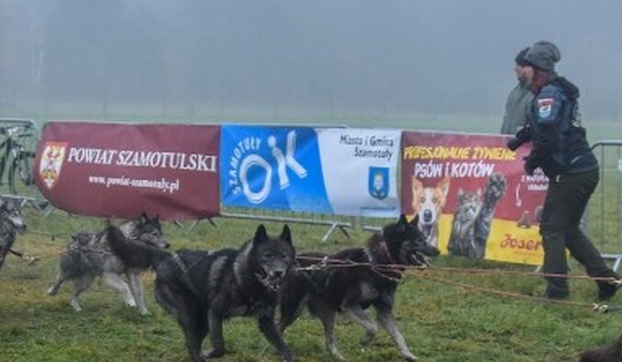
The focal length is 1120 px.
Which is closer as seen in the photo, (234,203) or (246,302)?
(246,302)

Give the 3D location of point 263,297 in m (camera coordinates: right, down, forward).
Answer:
(-0.29, 0.73, 7.04)

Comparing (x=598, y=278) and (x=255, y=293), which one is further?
(x=598, y=278)

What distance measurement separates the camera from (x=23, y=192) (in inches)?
637

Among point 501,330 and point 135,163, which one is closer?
point 501,330

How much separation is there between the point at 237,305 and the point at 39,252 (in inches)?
232

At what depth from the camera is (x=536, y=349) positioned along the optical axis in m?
7.90

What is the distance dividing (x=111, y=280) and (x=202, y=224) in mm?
4853

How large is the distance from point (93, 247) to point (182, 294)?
2208 mm

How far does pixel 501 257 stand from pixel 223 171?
11.2ft

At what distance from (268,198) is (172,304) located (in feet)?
17.8

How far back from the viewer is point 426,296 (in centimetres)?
998

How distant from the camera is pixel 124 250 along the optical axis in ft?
26.2

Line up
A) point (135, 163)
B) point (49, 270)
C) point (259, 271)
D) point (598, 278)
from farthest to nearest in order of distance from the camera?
point (135, 163), point (49, 270), point (598, 278), point (259, 271)

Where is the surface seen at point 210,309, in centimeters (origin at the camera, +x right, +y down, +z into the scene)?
(-64, 81, 718)

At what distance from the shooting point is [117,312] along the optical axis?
923 cm

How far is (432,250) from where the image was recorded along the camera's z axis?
8.02 metres

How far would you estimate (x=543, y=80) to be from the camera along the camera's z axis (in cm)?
947

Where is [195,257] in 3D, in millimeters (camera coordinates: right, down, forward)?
(-754, 498, 7368)

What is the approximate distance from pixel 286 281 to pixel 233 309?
41cm

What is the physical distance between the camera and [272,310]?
7104 millimetres

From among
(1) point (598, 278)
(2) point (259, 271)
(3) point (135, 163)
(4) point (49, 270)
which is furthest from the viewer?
(3) point (135, 163)

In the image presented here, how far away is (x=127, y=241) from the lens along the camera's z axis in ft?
26.2
